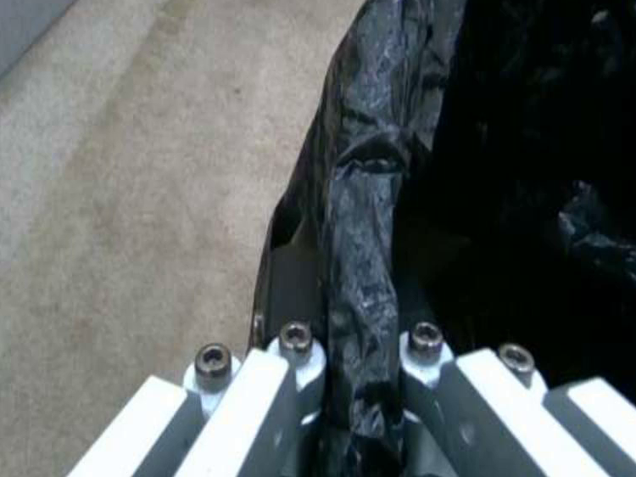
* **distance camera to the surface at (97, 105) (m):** 0.564
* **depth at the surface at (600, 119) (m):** 0.191
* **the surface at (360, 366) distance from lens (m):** 0.087
